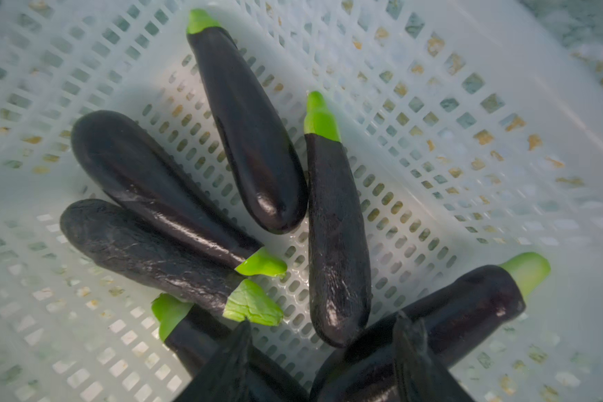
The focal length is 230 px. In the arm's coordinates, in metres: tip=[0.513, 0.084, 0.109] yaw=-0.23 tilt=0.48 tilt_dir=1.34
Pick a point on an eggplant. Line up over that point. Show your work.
Eggplant: pixel (263, 159)
Where the gripper would land: (317, 294)
Gap right in the picture ≈ -0.033 m
Gap up in the picture ≈ 0.075 m
Picture right, in the arm's axes = (cos(yaw), sin(yaw)) = (cos(-0.23), sin(-0.23)) = (0.974, -0.228)
Picture up, in the arm's axes = (-sin(yaw), cos(yaw)) = (0.228, 0.974)
Move = gap right × picture right + gap up × picture up = -0.033 × (0.974, -0.228) + 0.075 × (0.228, 0.974) = (-0.015, 0.081) m
Goal = tip + move = (0.513, 0.084) + (-0.015, 0.081) = (0.498, 0.165) m
Distance to move = √((-0.015)² + 0.081²) = 0.082 m
Already lined up (within 0.02 m)? 0.082 ≥ 0.02, so no
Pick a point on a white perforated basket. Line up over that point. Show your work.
White perforated basket: pixel (488, 141)
Where the gripper would land: (317, 294)
Gap right in the picture ≈ 0.081 m
Gap up in the picture ≈ 0.080 m
Picture right, in the arm's axes = (cos(yaw), sin(yaw)) = (cos(-0.23), sin(-0.23)) = (0.974, -0.228)
Picture up, in the arm's axes = (-sin(yaw), cos(yaw)) = (0.228, 0.974)
Move = gap right × picture right + gap up × picture up = 0.081 × (0.974, -0.228) + 0.080 × (0.228, 0.974) = (0.097, 0.059) m
Goal = tip + move = (0.513, 0.084) + (0.097, 0.059) = (0.610, 0.143) m
Distance to move = √(0.097² + 0.059²) = 0.114 m
Already lined up (within 0.02 m)? 0.114 ≥ 0.02, so no
